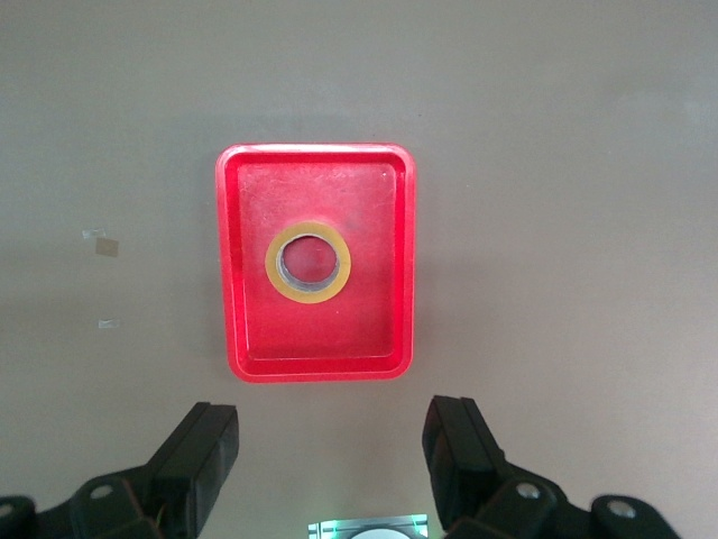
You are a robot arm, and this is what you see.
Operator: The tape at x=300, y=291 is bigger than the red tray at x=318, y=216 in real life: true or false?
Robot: False.
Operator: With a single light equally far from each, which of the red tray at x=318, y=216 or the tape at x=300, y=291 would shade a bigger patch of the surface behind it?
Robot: The red tray.
